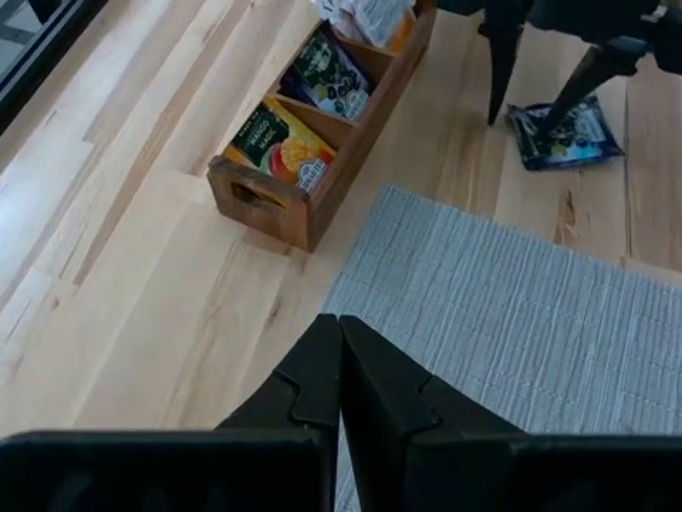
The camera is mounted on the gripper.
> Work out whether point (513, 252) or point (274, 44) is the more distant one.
point (274, 44)
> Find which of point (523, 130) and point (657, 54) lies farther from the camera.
point (523, 130)
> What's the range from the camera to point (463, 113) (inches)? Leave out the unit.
15.7
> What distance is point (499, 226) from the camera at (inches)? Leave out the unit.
13.8
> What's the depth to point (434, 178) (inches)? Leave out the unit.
14.5
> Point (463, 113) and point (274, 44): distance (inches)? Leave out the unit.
7.3
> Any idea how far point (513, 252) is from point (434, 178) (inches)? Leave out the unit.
3.2
